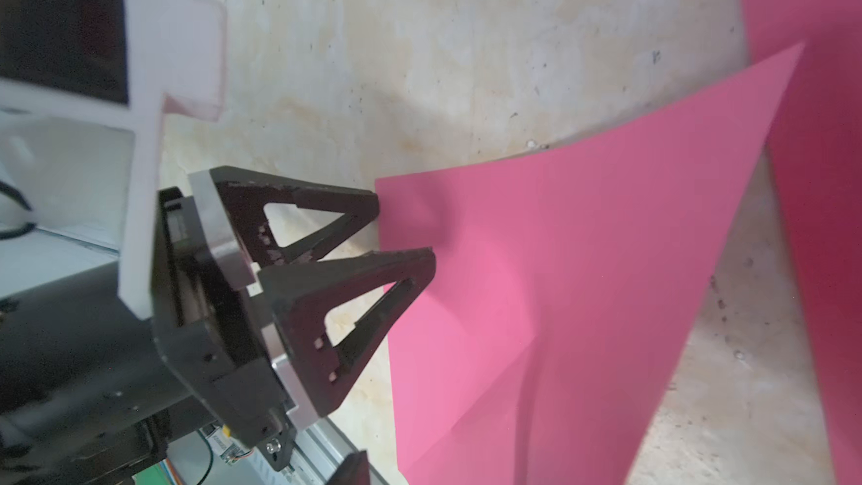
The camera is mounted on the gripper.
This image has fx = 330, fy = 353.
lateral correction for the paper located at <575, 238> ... right
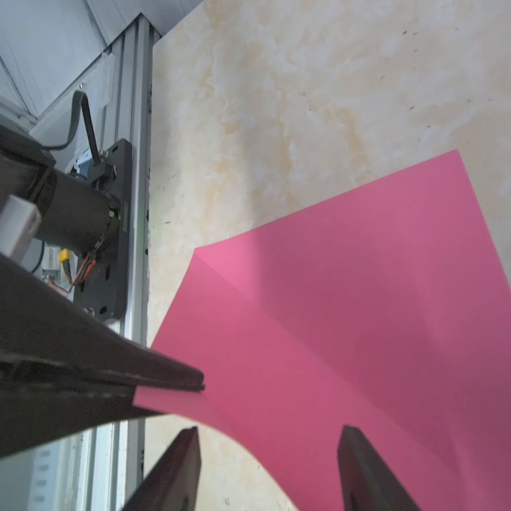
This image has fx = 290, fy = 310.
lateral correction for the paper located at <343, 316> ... right
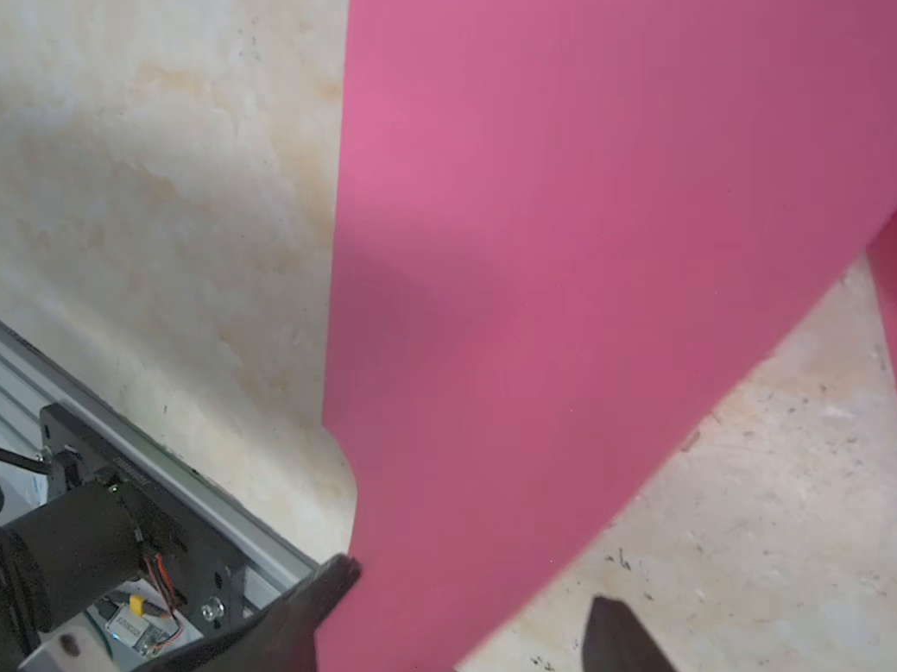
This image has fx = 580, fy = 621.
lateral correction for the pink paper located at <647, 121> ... right
